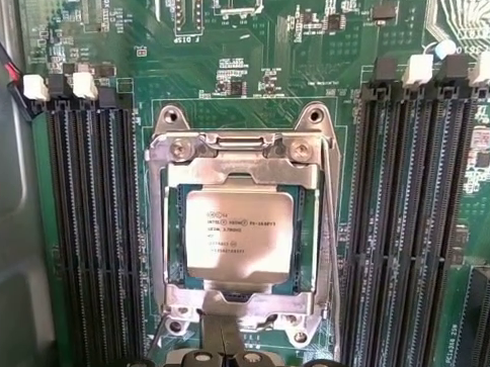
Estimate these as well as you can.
<question>Does the cpu have a width above 65 millimeters?
A. Yes
B. No</question>
<answer>B</answer>
<question>Please state whether the socket is down or up from the cpu in the image frame.
A. down
B. up</question>
<answer>B</answer>
